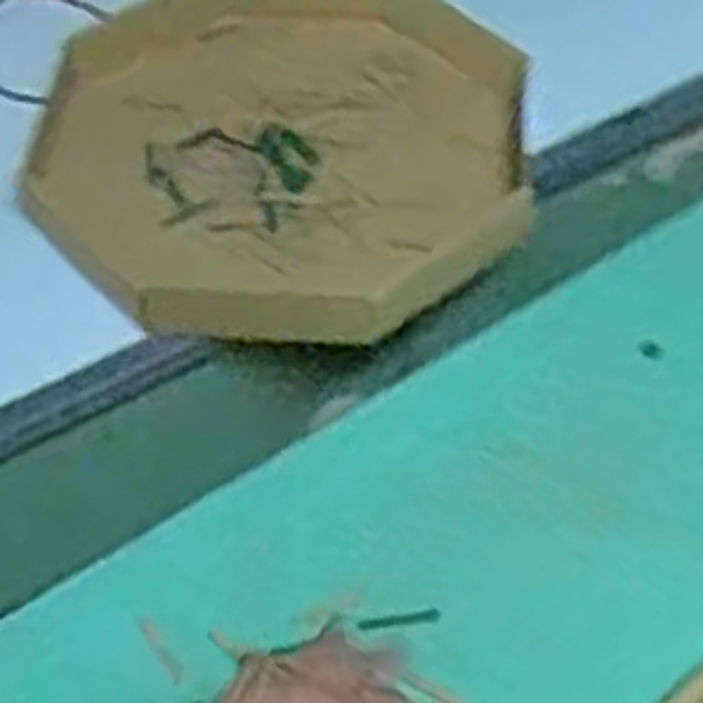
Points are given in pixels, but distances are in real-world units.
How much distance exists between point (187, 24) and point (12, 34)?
0.526 feet

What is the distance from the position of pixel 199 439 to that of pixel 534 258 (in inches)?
9.79

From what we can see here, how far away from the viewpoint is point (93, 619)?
2.388 feet

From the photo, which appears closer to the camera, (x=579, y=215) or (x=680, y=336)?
(x=680, y=336)

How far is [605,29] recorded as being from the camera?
49.77 inches

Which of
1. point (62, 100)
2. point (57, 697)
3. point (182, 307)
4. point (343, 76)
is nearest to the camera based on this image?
point (57, 697)

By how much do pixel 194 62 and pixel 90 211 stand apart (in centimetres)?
12.2

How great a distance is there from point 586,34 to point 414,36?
292 millimetres

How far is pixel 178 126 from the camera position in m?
0.948

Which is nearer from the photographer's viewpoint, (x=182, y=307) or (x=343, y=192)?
(x=182, y=307)

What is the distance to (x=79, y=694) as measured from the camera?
0.725 metres

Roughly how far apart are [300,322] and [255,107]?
0.186m

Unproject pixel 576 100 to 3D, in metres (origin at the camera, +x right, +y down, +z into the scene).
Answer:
(0.191, -0.213, 1.270)

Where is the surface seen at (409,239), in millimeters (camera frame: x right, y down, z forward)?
(36, -70, 935)

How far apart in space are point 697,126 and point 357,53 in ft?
0.768

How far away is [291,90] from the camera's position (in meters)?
0.989

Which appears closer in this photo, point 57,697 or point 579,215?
point 57,697

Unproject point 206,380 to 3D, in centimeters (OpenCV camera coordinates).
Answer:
(-8.2, 1.7, 84.9)

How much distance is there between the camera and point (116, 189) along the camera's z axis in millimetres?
922

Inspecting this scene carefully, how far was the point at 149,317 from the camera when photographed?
0.807m

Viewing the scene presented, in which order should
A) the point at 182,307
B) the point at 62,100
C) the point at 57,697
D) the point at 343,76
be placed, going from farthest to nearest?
the point at 343,76 → the point at 62,100 → the point at 182,307 → the point at 57,697

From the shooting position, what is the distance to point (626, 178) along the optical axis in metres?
0.998

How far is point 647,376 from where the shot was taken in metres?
0.858
